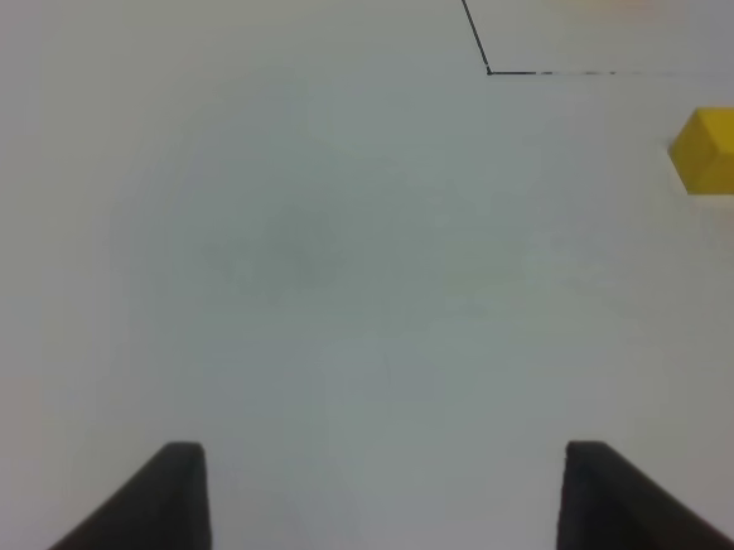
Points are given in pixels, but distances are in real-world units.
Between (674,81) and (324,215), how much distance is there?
0.912 ft

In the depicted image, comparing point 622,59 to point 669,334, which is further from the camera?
point 622,59

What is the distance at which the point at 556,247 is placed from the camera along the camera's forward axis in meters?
0.45

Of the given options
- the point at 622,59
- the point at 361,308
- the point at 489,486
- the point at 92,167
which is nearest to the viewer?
the point at 489,486

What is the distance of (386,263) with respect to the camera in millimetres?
426

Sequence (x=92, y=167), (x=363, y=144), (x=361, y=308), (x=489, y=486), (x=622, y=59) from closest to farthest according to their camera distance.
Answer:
(x=489, y=486), (x=361, y=308), (x=92, y=167), (x=363, y=144), (x=622, y=59)

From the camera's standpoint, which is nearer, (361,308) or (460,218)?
(361,308)

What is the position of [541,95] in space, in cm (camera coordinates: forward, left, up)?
(51.8, -11.7, 12.1)

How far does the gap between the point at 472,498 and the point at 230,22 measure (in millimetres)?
352

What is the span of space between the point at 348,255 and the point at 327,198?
4.2 cm

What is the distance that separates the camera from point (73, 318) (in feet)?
1.27

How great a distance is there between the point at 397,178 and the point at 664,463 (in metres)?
0.21

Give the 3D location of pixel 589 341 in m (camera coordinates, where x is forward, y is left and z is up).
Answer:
(0.412, -0.119, -0.035)

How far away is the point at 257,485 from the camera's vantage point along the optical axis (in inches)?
13.74

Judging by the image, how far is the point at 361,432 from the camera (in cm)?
36.9

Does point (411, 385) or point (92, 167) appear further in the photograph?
point (92, 167)

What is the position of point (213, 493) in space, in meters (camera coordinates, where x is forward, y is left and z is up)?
(0.343, 0.068, -0.097)

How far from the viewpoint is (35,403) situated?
0.36 metres

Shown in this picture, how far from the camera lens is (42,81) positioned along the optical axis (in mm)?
474

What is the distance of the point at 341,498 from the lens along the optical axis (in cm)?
35.0

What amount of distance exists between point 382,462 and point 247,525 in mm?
68

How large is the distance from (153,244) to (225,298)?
5.2 cm

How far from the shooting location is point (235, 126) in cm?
47.1
